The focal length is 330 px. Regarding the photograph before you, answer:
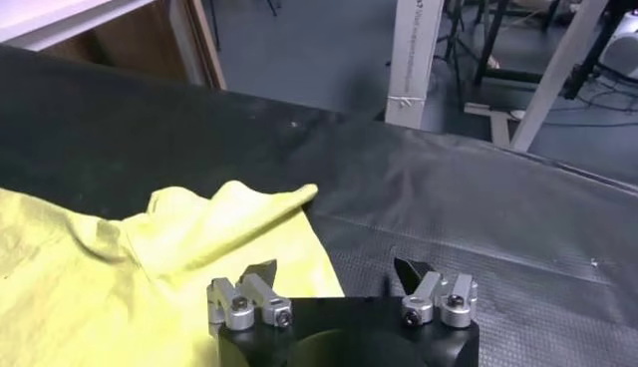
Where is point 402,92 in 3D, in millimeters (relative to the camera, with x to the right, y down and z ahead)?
(246, -293, 988)

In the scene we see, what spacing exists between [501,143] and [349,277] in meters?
1.58

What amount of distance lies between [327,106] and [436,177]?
5.307ft

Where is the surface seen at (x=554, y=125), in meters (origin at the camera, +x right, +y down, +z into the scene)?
(1.214, -0.333, 1.686)

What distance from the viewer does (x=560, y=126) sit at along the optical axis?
167.7 cm

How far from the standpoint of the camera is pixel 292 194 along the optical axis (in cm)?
27.5

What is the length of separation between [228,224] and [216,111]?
178 millimetres

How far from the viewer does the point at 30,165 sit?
33.0 centimetres

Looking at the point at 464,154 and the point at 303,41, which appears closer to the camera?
the point at 464,154

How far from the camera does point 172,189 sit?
11.35 inches

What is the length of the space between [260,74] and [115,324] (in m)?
2.12

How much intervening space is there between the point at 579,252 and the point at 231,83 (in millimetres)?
2109

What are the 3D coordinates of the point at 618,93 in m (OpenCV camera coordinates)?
(1.689, -0.544, 1.844)

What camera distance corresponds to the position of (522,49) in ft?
7.38

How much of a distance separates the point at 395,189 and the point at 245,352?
0.20m

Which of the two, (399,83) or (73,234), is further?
(399,83)

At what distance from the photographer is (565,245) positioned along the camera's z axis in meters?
0.25

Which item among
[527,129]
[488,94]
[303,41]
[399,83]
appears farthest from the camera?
[303,41]

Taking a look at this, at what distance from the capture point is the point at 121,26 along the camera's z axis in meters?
0.99

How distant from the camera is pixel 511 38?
2363 mm

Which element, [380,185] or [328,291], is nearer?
[328,291]

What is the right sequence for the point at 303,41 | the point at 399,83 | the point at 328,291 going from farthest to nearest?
the point at 303,41 → the point at 399,83 → the point at 328,291

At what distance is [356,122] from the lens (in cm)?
36.3
